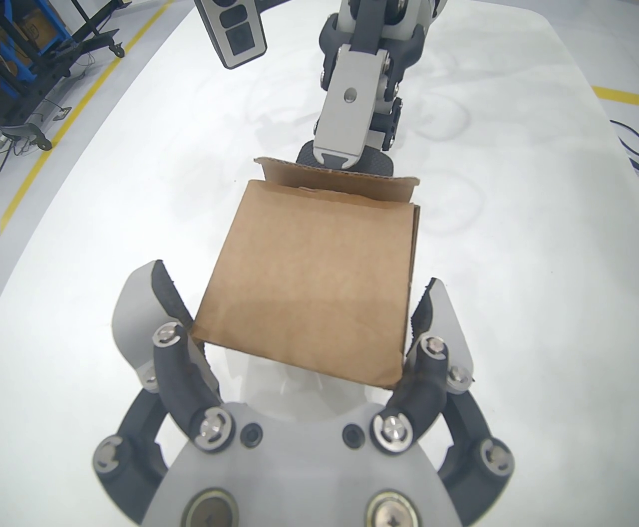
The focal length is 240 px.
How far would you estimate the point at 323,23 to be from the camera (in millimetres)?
322

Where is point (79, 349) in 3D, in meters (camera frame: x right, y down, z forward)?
(-0.176, 0.064, 0.175)

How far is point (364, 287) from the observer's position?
92 millimetres

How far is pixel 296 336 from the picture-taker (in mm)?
86

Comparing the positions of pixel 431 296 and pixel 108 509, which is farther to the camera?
pixel 108 509

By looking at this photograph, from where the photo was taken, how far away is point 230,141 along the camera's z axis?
0.25 meters

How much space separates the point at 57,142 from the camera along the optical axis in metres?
1.35

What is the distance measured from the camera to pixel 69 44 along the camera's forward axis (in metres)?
1.61

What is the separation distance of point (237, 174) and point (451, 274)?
20.3cm

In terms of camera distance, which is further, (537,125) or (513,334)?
(537,125)

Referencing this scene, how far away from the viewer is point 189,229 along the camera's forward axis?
0.21 metres

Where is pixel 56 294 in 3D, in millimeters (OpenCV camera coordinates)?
(-219, 23, 197)

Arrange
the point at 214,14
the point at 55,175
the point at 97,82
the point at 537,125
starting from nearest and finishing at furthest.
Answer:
1. the point at 214,14
2. the point at 537,125
3. the point at 55,175
4. the point at 97,82

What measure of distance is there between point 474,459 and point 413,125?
0.27 m

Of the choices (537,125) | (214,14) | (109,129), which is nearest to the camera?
(214,14)

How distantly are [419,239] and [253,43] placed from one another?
0.18 m

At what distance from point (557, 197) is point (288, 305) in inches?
10.07

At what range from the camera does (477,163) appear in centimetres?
21.0

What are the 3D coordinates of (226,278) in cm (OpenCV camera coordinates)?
(-3.2, 0.4, 9.7)

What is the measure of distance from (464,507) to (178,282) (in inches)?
7.94

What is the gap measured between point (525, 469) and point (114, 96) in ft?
7.51

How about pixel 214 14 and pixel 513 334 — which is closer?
pixel 214 14

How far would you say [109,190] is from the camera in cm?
23.7
